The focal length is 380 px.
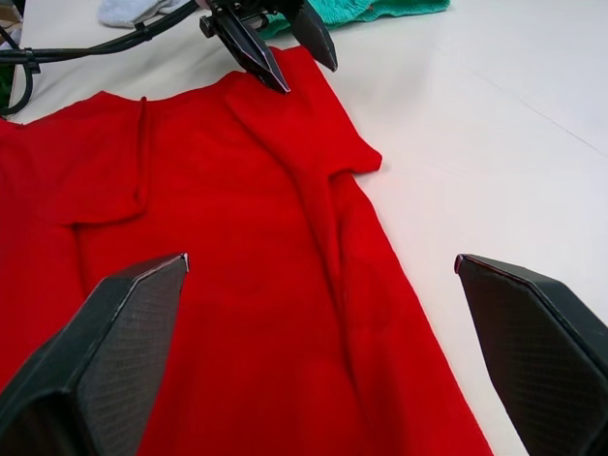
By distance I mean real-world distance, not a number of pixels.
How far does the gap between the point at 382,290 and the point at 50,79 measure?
1.213ft

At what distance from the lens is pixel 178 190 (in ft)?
0.79

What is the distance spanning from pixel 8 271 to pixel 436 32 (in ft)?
1.27

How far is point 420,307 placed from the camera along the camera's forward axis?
18.1cm

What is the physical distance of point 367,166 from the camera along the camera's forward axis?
0.814 feet

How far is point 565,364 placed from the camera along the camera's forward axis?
0.06 metres

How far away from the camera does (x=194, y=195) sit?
23.8 cm

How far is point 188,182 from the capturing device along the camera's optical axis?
245mm

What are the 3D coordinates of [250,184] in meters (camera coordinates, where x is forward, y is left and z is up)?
(0.243, 0.034, 0.028)

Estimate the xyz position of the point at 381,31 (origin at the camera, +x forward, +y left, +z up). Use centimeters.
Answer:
(36.5, -7.6, 19.1)

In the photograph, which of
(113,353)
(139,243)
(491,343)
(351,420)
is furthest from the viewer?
(139,243)

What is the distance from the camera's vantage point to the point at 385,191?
244 millimetres

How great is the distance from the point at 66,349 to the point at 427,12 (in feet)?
1.42

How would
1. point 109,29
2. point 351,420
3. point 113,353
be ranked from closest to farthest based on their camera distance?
1. point 113,353
2. point 351,420
3. point 109,29

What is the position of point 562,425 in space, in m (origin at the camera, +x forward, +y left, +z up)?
(0.063, -0.043, -0.033)

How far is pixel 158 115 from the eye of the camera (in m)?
0.29

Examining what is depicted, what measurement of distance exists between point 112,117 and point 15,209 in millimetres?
100

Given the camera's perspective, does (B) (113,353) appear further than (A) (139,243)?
No

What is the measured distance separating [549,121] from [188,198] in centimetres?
26.0

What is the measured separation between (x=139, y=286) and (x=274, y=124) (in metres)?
0.21

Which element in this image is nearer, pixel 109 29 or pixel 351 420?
pixel 351 420

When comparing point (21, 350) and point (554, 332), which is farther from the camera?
point (21, 350)

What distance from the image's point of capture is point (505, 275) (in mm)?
80
